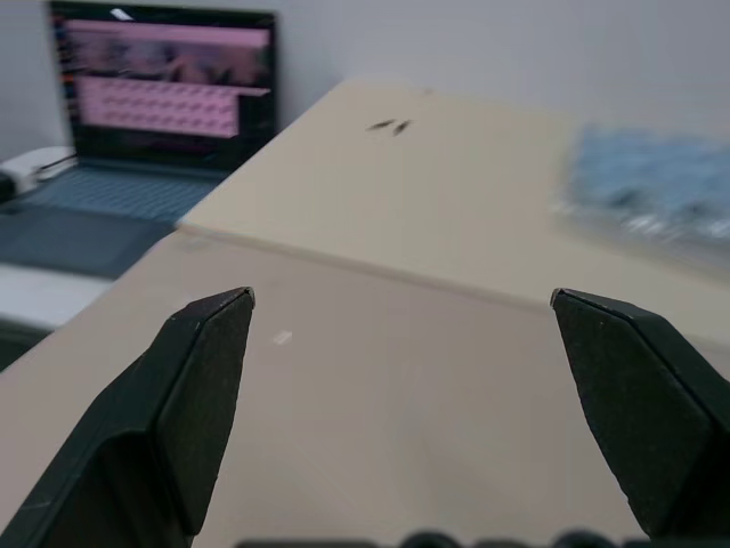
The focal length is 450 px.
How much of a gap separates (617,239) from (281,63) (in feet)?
1.631

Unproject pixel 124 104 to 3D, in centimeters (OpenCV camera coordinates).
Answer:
(-35.7, -25.4, 66.7)

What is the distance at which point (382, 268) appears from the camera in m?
0.291

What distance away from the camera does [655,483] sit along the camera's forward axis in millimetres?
68

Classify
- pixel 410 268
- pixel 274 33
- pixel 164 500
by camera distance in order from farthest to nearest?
pixel 274 33 > pixel 410 268 > pixel 164 500

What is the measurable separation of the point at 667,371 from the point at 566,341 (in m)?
0.031

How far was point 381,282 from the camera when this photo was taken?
0.281 meters

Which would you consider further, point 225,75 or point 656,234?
point 225,75

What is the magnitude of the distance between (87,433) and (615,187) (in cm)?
36.5

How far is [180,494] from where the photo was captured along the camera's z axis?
64 millimetres

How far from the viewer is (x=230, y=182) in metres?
0.369

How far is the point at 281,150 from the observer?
1.386 feet

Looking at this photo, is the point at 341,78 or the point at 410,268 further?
the point at 341,78

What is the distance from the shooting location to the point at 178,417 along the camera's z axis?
0.207 feet

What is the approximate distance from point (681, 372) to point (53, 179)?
818mm

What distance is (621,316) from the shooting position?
0.079 meters

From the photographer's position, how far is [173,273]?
27.7 centimetres

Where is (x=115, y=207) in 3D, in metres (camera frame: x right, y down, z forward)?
(-0.346, -0.094, 0.624)

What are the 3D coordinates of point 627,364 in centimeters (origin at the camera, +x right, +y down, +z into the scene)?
(4.4, 1.5, 7.5)

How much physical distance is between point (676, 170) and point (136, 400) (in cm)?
40.7

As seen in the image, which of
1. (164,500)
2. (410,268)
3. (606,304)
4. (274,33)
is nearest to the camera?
(164,500)

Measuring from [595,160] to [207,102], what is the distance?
52.4cm
